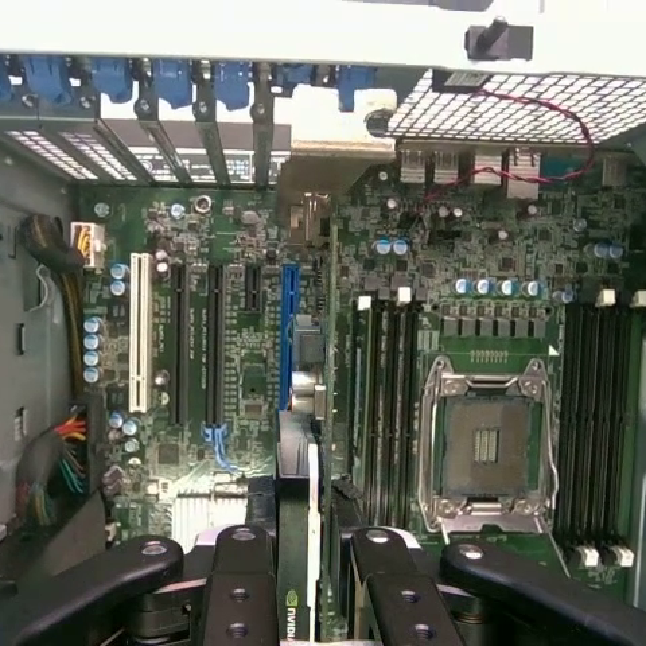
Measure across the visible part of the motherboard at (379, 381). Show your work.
True size ≈ 30.9 cm
Edges: (86, 381), (630, 381)
Size in the image = 630 - 86 = 544 px
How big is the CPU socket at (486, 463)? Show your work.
True size ≈ 8.6 cm
Edges: (485, 525), (489, 374)
Size in the image = √((489 - 485)² + (525 - 374)²) = 151 px
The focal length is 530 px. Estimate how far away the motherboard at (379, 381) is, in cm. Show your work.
Depth = focal length × true size / size in the image = 530 × 30.9 / 544 = 30.1 cm
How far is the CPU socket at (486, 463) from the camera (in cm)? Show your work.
Depth = focal length × true size / size in the image = 530 × 8.6 / 151 = 30.2 cm
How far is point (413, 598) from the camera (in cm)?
8.3
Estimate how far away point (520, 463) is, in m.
0.306
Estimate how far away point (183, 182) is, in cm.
28.7
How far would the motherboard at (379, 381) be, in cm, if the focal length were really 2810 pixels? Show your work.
Depth = focal length × true size / size in the image = 2810 × 30.9 / 544 = 159.6 cm
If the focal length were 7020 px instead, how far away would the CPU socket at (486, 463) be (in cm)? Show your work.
Depth = focal length × true size / size in the image = 7020 × 8.6 / 151 = 399.8 cm
